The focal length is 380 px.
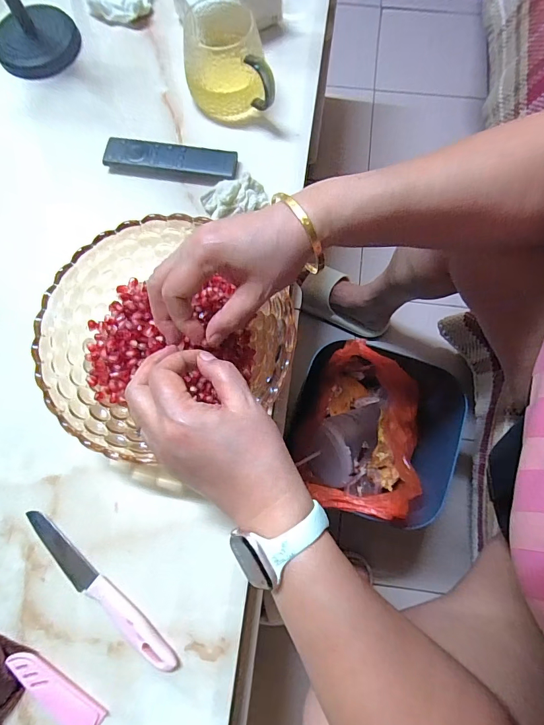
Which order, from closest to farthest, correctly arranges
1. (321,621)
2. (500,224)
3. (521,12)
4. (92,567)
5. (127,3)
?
(321,621) → (500,224) → (92,567) → (127,3) → (521,12)

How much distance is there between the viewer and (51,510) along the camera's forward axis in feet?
1.224

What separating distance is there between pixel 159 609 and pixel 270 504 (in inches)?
7.88

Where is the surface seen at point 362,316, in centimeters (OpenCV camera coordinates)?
(19.2, -9.7, 79.7)

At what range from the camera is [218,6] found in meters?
0.421

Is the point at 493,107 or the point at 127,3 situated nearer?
the point at 127,3

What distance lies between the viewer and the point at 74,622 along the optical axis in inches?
13.69

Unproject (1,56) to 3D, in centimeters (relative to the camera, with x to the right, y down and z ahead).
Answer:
(-35.4, -40.0, 49.4)

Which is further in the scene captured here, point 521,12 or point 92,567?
point 521,12

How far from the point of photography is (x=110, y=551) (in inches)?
14.31

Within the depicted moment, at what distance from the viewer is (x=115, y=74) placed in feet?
1.644

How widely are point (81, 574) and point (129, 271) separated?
300 millimetres

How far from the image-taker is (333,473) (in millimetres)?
604

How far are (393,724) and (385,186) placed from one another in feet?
1.124

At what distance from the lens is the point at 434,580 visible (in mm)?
746

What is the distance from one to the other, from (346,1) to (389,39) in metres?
0.171

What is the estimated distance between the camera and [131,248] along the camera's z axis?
15.07 inches

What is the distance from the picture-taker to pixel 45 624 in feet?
1.142

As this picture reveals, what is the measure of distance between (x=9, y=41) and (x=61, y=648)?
2.314 feet

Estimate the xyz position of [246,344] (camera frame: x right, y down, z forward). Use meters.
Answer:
(-0.026, -0.019, 0.386)

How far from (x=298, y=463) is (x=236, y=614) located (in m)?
0.267

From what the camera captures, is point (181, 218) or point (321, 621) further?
point (181, 218)

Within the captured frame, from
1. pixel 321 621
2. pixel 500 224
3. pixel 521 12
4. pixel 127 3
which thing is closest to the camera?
pixel 321 621
